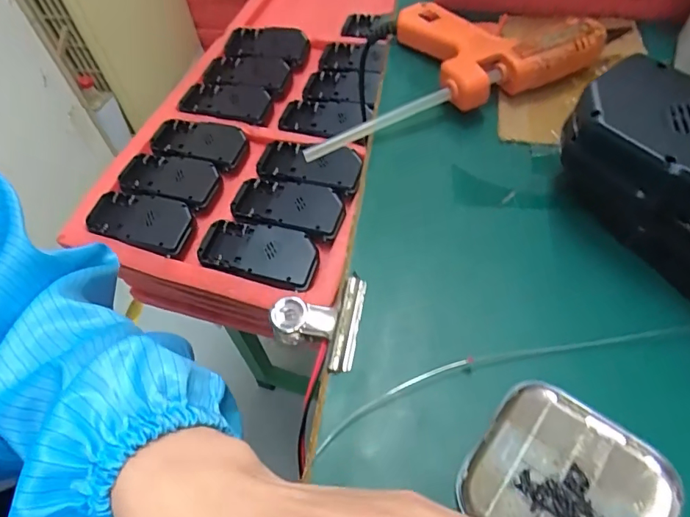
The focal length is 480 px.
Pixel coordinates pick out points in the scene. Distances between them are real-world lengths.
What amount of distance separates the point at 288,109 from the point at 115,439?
0.47 m

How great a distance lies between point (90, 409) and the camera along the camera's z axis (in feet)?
0.63

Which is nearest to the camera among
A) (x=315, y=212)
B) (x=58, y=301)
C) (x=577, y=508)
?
(x=577, y=508)

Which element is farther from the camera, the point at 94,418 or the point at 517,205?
the point at 517,205

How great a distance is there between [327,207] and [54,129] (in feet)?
2.65

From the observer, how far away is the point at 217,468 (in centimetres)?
18.1

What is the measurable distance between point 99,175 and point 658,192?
111.9 centimetres

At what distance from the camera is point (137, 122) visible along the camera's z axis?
116.9cm

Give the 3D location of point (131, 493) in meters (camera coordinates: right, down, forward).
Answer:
(-0.079, 0.087, 0.178)

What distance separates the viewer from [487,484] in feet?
0.63

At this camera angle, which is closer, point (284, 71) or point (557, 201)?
point (557, 201)

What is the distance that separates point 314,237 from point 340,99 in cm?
20.6

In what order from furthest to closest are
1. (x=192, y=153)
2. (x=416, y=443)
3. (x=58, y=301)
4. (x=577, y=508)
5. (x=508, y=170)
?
(x=192, y=153) > (x=508, y=170) > (x=58, y=301) > (x=416, y=443) > (x=577, y=508)

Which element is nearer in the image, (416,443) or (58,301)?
(416,443)

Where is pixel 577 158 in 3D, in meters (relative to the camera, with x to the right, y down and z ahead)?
(0.120, -0.052, 0.248)

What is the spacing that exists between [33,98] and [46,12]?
31.7 centimetres

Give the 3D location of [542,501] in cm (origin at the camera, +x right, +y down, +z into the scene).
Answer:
(7.8, 9.6, 18.8)

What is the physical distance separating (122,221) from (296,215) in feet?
0.62

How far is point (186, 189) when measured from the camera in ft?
1.68

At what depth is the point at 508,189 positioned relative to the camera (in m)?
0.28

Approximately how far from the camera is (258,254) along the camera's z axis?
0.46 m

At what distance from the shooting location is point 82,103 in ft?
3.42

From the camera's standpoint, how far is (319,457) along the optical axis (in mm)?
207
